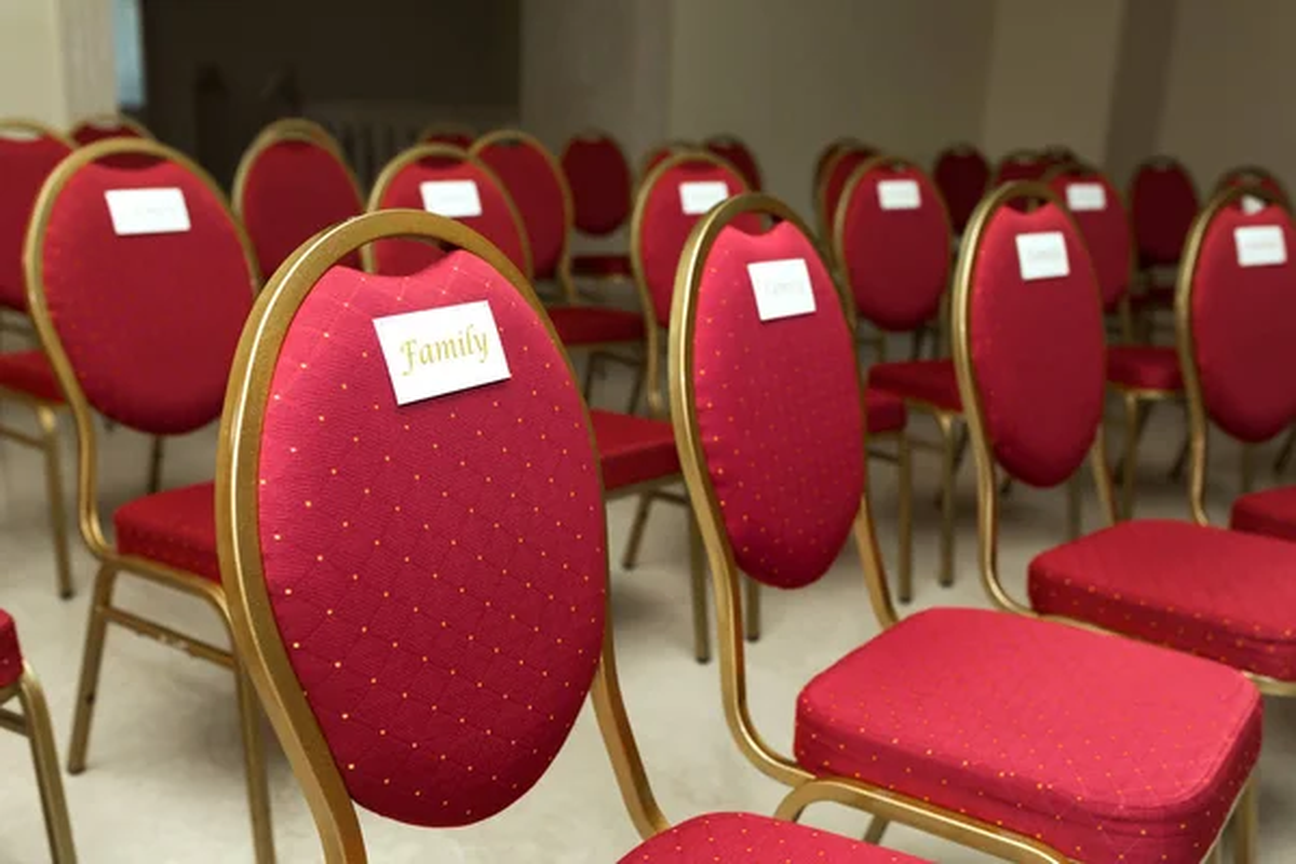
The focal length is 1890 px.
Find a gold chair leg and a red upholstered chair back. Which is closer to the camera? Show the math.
Gold chair leg: pixel (91, 668), depth ≈ 248.3 cm
Red upholstered chair back: pixel (413, 536), depth ≈ 155.3 cm
Depths: 155.3 < 248.3
Closer: red upholstered chair back
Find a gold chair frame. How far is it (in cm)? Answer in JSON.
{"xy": [249, 541], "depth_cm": 146.2}
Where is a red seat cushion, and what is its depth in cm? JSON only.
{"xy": [171, 530], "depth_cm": 229.9}
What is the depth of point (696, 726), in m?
2.728
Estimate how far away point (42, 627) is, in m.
2.979
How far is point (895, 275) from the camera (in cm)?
364.2
